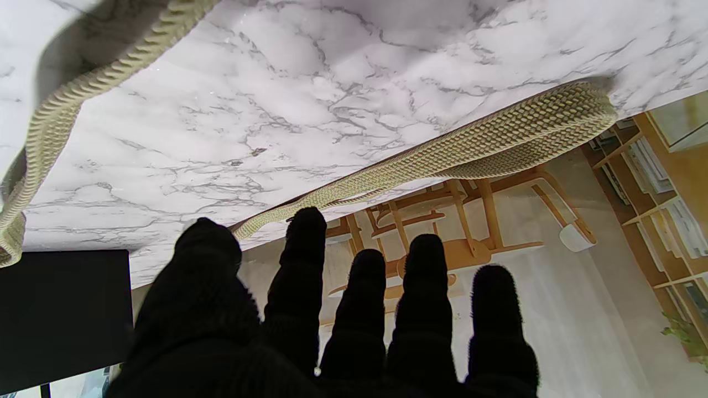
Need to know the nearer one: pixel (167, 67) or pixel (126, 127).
pixel (167, 67)
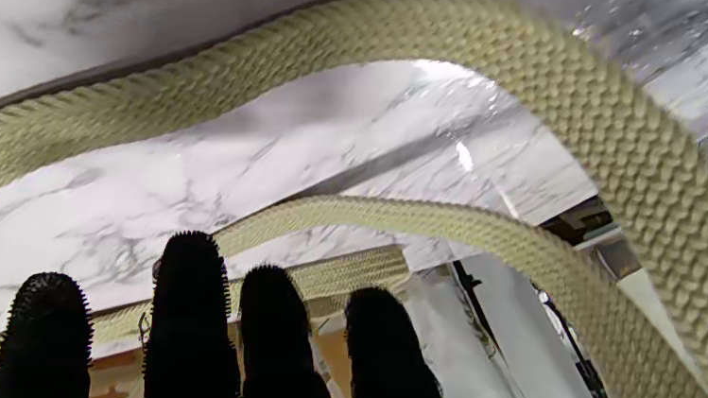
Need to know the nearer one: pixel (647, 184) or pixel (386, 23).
pixel (647, 184)
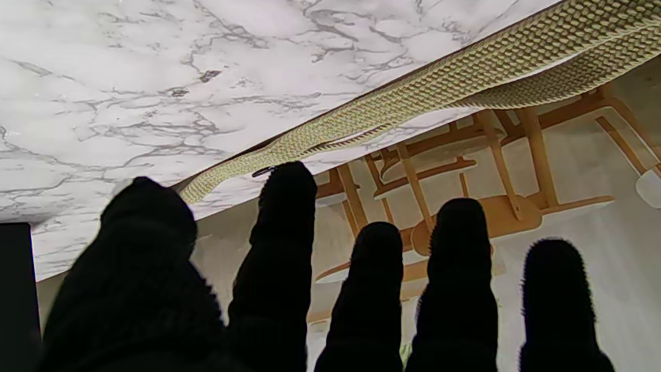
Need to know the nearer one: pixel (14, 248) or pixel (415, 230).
pixel (14, 248)
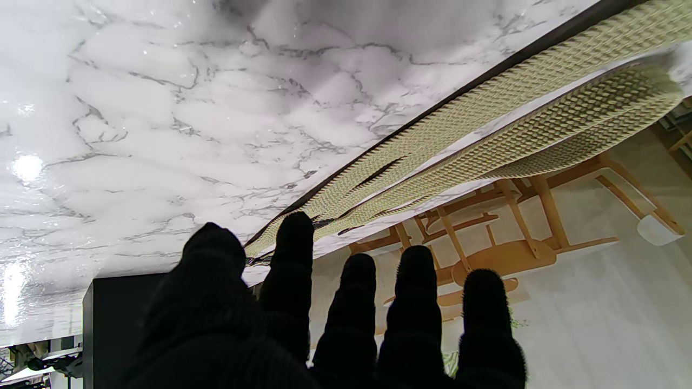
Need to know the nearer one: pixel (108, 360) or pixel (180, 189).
pixel (180, 189)
